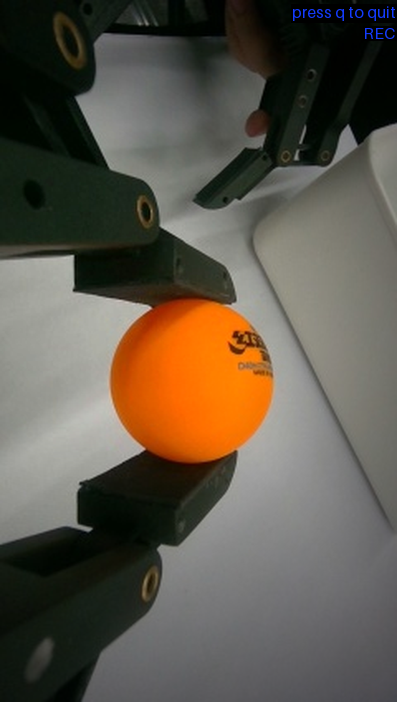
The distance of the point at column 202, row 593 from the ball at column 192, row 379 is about 15.5cm.
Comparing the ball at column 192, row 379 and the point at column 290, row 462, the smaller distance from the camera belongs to the ball at column 192, row 379.
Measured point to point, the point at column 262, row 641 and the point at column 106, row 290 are 21.7cm apart.
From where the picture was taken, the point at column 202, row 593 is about 18.3cm away.
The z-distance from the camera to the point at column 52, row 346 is 16.2cm.
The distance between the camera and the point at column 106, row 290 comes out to 8.3cm.
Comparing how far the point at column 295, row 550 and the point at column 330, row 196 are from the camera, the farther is the point at column 295, row 550.
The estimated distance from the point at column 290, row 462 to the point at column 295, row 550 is 5.3cm.
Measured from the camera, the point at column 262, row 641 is 19.7cm away.
